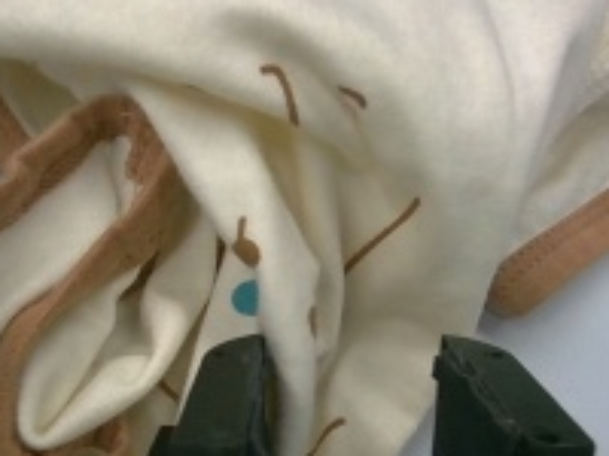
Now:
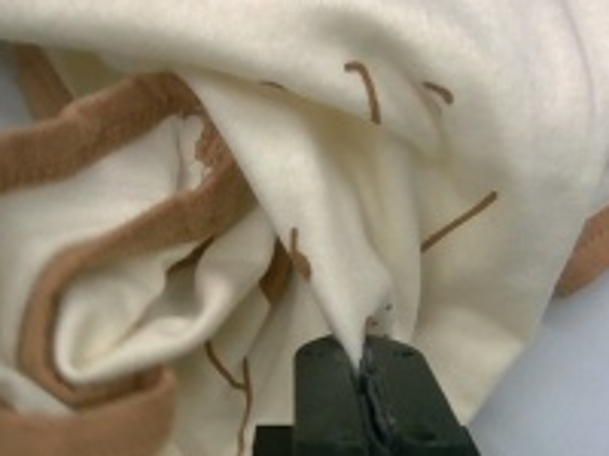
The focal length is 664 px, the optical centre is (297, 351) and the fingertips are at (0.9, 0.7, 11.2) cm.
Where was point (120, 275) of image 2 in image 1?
[73, 322]
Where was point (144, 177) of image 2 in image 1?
[83, 213]
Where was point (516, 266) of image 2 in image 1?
[445, 272]
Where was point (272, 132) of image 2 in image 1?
[204, 132]
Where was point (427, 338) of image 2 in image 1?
[363, 350]
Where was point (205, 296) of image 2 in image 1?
[154, 329]
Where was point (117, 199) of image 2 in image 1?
[62, 242]
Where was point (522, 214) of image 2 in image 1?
[445, 218]
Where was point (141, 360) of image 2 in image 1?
[100, 414]
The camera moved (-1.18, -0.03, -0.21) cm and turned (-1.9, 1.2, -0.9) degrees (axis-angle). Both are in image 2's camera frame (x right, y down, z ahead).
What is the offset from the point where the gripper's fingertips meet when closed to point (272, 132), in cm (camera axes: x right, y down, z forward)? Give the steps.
Same point in image 1: (204, 132)
Lens distortion: small
Corrected for the turn = (204, 132) rotated by (1.9, -1.2, 0.9) degrees = (192, 105)
Shift in x = 192 - 272 = -80 px
Pixels from centre = 192 - 297 = -105 px
Depth = (focal length · move right - pixels from centre · move ahead) / shift = (664 · (-1.18) - (-105) · (-0.21)) / (-80) = (-783.52 - 22.05) / (-80) = -805.57 / (-80) = 10.1 cm
Right of the camera = (x - centre x) · depth / focal length = (272 - 297) · 10.1 / 664 = -0.4 cm
Down from the camera = (y - centre y) · depth / focal length = (132 - 351) · 10.1 / 664 = -3.3 cm
From the fingertips = (right, down, depth) - fingertips = (-0.4, -3.3, 10.1) - (0.9, 0.7, 11.2) = (-1.3, -4.0, -1.1) cm
If I closed now, would that point be between the fingertips? no
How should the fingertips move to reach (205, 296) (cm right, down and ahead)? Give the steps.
Same point in image 1: (154, 329)
Lens distortion: small
Corrected for the turn = (154, 329) rotated by (1.9, -1.2, 0.9) degrees = (140, 304)
Shift in x = 140 - 205 = -65 px
Pixels from centre = 140 - 297 = -157 px
Depth = (focal length · move right - pixels from centre · move ahead) / shift = (664 · (-1.18) - (-157) · (-0.21)) / (-65) = (-783.52 - 32.97) / (-65) = -816.49 / (-65) = 12.6 cm
Right of the camera = (x - centre x) · depth / focal length = (205 - 297) · 12.6 / 664 = -1.7 cm
Down from the camera = (y - centre y) · depth / focal length = (296 - 351) · 12.6 / 664 = -1.0 cm
From the fingertips = (right, down, depth) - fingertips = (-1.7, -1.0, 12.6) - (0.9, 0.7, 11.2) = (-2.6, -1.7, 1.4) cm
If I closed now, would that point be between the fingertips? no
